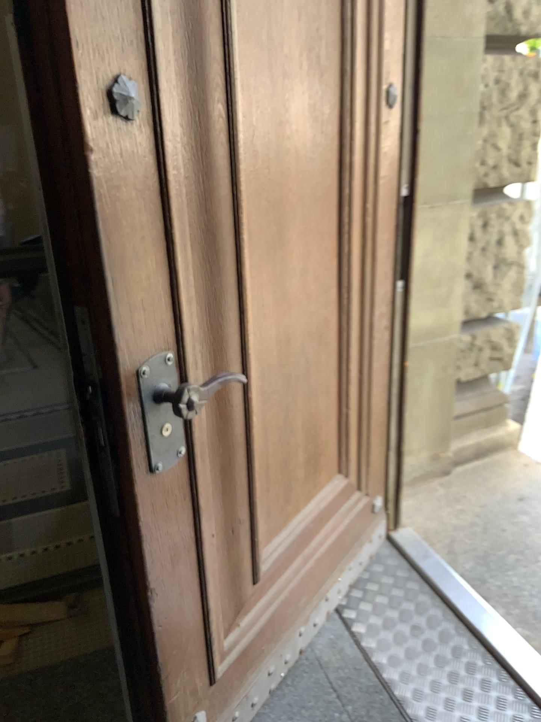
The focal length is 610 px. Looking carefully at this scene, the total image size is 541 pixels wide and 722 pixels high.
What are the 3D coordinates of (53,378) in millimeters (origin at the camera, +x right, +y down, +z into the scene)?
(-1374, 120, 3832)

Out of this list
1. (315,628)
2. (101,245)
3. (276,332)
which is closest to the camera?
(101,245)

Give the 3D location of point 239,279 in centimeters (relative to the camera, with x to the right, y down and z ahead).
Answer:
(-6, -15, 112)

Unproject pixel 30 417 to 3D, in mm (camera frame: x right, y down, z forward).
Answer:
(-1311, 319, 3314)

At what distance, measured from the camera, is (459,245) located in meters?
2.21

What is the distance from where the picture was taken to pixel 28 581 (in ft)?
6.94

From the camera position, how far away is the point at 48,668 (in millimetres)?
1797

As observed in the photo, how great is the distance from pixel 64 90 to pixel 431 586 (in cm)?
179

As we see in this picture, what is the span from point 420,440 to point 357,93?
4.74 ft

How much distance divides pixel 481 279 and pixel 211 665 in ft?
5.69

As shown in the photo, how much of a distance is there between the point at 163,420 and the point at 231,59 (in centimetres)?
60

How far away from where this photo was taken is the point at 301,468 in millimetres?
1523

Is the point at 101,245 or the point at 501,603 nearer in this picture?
the point at 101,245

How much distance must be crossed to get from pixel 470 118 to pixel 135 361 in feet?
5.38

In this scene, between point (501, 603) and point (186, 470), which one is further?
point (501, 603)

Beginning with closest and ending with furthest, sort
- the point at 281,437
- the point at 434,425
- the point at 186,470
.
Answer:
the point at 186,470
the point at 281,437
the point at 434,425

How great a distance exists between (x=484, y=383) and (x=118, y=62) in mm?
2183

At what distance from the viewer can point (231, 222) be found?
3.52 ft

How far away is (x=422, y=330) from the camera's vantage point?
224cm

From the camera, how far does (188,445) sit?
43.5 inches

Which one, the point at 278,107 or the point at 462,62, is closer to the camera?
the point at 278,107

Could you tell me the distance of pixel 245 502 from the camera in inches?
51.8

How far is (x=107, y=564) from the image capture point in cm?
110
